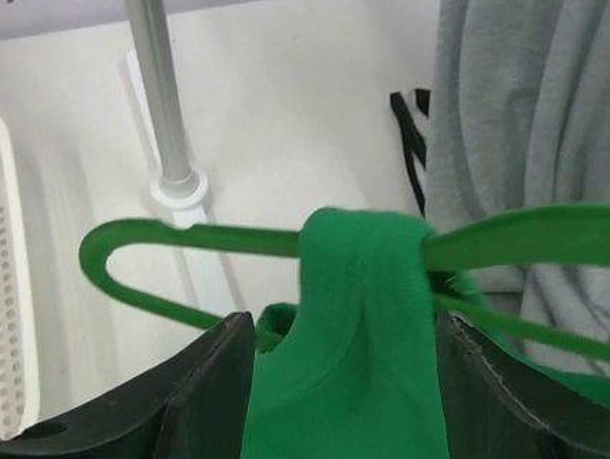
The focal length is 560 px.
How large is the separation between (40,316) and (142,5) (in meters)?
0.280

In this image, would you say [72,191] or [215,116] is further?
[215,116]

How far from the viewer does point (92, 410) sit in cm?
8.5

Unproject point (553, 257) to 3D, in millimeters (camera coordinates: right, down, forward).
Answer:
(70, 8, 152)

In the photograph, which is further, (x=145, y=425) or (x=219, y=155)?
(x=219, y=155)

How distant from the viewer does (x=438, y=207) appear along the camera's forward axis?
0.487m

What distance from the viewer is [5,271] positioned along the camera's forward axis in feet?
1.635

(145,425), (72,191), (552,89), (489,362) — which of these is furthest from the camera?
(72,191)

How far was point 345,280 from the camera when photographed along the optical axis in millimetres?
183

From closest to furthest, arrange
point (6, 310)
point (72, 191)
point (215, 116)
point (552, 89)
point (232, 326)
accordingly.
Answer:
point (232, 326) < point (552, 89) < point (6, 310) < point (72, 191) < point (215, 116)

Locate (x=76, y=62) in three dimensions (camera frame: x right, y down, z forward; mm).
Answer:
(-251, -184, 639)

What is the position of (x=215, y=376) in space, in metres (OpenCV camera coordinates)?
(-0.017, 0.028, 0.108)

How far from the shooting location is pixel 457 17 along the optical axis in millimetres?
415

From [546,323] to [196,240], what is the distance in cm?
34.1

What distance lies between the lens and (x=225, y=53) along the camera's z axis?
2.163ft

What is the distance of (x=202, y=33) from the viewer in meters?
0.675

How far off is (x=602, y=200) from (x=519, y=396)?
13.72 inches

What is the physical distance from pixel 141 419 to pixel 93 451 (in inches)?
0.77

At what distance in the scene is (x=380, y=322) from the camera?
18.4 centimetres

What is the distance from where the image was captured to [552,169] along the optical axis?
0.416 meters

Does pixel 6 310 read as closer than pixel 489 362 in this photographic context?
No

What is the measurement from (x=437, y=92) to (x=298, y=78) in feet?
0.774

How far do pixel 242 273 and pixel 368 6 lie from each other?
0.405 m
